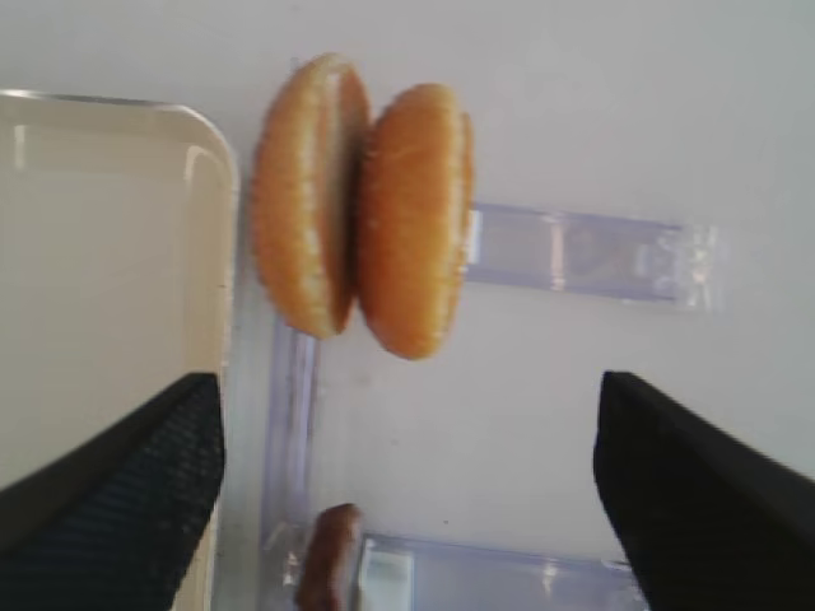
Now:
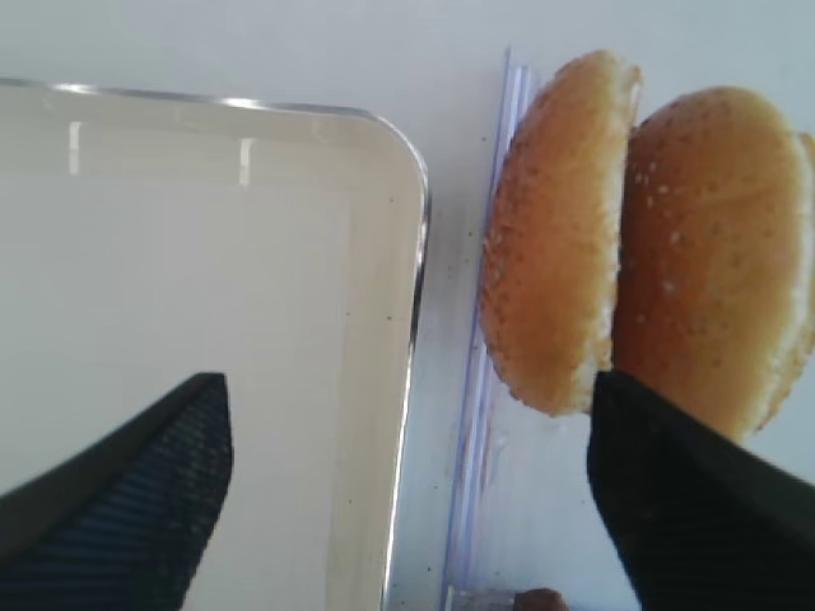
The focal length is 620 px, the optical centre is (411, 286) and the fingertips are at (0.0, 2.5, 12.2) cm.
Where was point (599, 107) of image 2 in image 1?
[302, 87]
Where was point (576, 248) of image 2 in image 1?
[283, 186]
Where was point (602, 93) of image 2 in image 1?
[307, 78]
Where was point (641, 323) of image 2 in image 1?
[362, 255]
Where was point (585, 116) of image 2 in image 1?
[295, 94]
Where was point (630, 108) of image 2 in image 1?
[325, 88]
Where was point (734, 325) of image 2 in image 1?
[408, 246]
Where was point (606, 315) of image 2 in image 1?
[311, 237]
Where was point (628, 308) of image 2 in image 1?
[356, 245]
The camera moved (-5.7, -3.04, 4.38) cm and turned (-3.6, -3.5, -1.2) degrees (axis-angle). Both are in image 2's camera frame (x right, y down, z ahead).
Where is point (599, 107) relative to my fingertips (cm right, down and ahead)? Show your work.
In image 1: (302, 87)
Lens distortion: small
Corrected for the turn = (302, 87) rotated by (3.6, 3.5, 1.2) degrees = (343, 43)
Parallax in x = 343 − 599 = -256 px
Pixels from centre = 343 − 411 = -68 px
Depth = (focal length × move right − pixels from centre × move ahead) ÷ parallax = (620 × (-5.7) − (-68) × 4.38) ÷ (-256) = (-3534 − (-297.84)) ÷ (-256) = -3236.16 ÷ (-256) = 12.6 cm
Right of the camera = (x − centre x) × depth ÷ focal length = (599 − 411) × 12.6 ÷ 620 = 3.8 cm
Down from the camera = (y − centre y) × depth ÷ focal length = (107 − 286) × 12.6 ÷ 620 = -3.6 cm
From the fingertips = (right, down, depth) − fingertips = (3.8, -3.6, 12.6) − (0.0, 2.5, 12.2) = (3.8, -6.1, 0.4) cm
Between the fingers? no
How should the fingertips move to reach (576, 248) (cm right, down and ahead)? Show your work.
In image 1: (283, 186)
Lens distortion: small
Corrected for the turn = (283, 186) rotated by (3.6, 3.5, 1.2) degrees = (323, 145)
Parallax in x = 323 − 576 = -253 px
Pixels from centre = 323 − 411 = -88 px
Depth = (focal length × move right − pixels from centre × move ahead) ÷ parallax = (620 × (-5.7) − (-88) × 4.38) ÷ (-253) = (-3534 − (-385.44)) ÷ (-253) = -3148.56 ÷ (-253) = 12.4 cm
Right of the camera = (x − centre x) × depth ÷ focal length = (576 − 411) × 12.4 ÷ 620 = 3.3 cm
Down from the camera = (y − centre y) × depth ÷ focal length = (248 − 286) × 12.4 ÷ 620 = -0.8 cm
From the fingertips = (right, down, depth) − fingertips = (3.3, -0.8, 12.4) − (0.0, 2.5, 12.2) = (3.3, -3.3, 0.2) cm
Between the fingers? no
